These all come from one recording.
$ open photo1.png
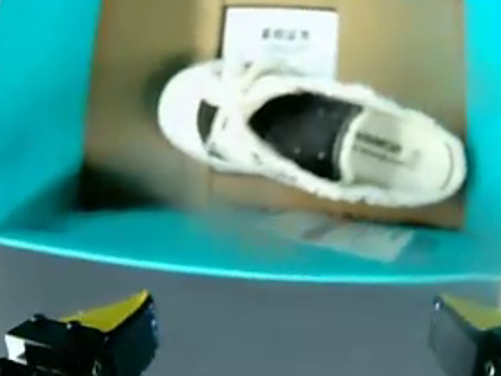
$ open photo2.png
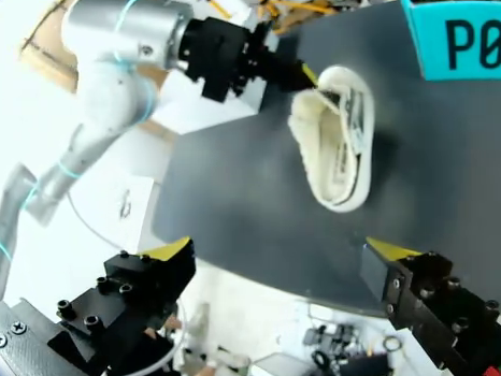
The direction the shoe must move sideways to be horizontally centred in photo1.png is left.
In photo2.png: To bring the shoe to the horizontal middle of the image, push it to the left.
